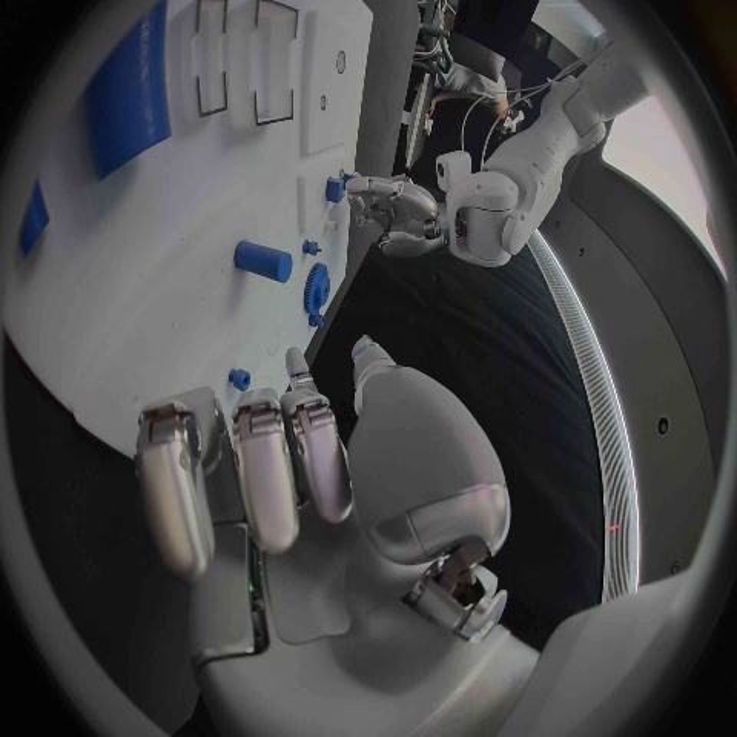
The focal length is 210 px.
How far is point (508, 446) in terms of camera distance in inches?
30.16

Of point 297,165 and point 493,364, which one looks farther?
point 493,364

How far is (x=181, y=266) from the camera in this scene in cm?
7.6

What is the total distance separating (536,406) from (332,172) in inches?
48.56

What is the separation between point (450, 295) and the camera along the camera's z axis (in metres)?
1.106

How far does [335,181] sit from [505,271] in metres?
1.813

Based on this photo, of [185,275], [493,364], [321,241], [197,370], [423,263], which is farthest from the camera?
[423,263]

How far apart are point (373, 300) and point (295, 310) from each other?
2.560 feet

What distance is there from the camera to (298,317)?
26.4cm

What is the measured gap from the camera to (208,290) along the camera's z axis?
0.325ft

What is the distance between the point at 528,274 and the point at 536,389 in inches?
48.99

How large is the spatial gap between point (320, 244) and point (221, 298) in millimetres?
182

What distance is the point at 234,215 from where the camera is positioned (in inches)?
3.97

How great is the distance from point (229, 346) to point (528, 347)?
147.6cm

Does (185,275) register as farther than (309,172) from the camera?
No

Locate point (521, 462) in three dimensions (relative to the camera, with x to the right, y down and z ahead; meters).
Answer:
(0.716, 0.342, 0.736)

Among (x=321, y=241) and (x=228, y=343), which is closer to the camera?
(x=228, y=343)

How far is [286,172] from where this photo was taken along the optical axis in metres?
0.138

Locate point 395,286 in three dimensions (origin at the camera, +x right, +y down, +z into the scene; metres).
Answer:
(0.176, -0.343, 1.054)

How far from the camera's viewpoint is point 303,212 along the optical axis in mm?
184

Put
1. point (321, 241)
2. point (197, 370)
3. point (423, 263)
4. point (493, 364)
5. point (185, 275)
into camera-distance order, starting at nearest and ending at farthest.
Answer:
point (185, 275) < point (197, 370) < point (321, 241) < point (493, 364) < point (423, 263)

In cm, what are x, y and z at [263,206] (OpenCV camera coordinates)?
(-7.3, -9.5, 12.6)

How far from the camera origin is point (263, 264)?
0.110 m
